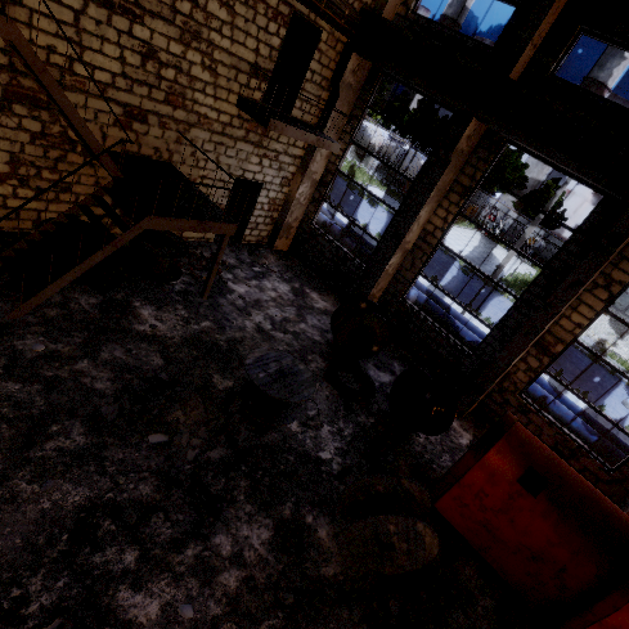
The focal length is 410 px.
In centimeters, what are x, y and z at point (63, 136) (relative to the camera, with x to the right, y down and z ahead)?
(-529, -369, 919)

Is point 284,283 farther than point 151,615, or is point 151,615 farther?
point 284,283

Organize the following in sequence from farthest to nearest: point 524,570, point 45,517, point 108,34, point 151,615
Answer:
point 108,34
point 524,570
point 45,517
point 151,615

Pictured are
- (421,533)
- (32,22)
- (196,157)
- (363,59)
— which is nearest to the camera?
(421,533)

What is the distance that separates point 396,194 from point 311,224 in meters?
28.5

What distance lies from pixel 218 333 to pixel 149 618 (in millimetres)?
6077

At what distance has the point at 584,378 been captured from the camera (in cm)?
2171

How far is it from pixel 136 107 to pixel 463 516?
1122cm

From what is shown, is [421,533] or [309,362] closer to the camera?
[421,533]

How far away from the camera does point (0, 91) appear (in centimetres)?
808

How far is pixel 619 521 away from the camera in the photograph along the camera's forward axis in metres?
6.77

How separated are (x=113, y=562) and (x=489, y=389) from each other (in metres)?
9.71

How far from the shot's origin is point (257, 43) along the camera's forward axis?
10843 mm

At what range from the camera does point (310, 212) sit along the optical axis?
15247mm

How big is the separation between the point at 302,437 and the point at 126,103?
8.25m

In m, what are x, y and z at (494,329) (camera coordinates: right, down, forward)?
(5.08, 0.48, 11.51)

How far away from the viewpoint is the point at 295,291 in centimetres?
1359

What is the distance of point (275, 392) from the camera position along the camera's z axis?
25.6ft

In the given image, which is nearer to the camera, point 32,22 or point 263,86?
point 32,22

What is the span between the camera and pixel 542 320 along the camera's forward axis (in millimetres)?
10023

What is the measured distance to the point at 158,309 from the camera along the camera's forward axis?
9.60 metres

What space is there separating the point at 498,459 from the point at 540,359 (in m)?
4.55

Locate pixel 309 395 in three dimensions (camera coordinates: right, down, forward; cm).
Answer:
(-10, 167, 820)
